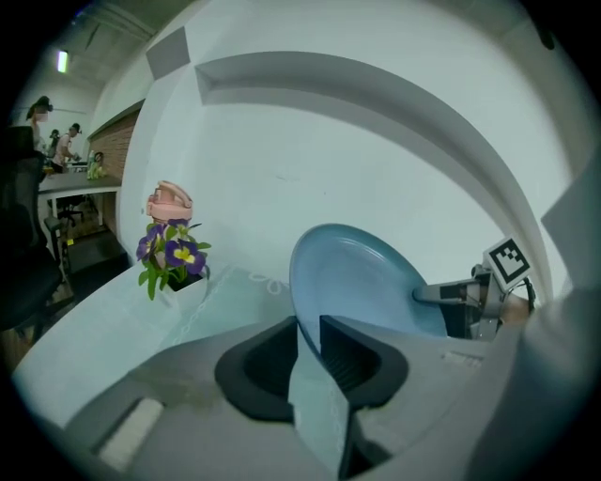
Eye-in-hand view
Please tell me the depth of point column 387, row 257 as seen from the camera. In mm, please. Point column 387, row 257 lies at roughly 219 mm from the camera.
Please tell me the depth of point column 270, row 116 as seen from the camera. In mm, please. Point column 270, row 116 lies at roughly 438 mm from the camera.
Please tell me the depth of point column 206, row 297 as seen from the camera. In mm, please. Point column 206, row 297 lies at roughly 233 mm from the camera.
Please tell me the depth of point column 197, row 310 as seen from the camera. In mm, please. Point column 197, row 310 lies at roughly 203 mm from the camera.
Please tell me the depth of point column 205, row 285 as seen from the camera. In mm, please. Point column 205, row 285 lies at roughly 206 mm from the camera.
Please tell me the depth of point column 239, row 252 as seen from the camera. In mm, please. Point column 239, row 252 lies at roughly 590 mm from the camera.
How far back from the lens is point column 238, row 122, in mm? Relative to the camera, point column 238, row 122 sits at a depth of 458 mm.
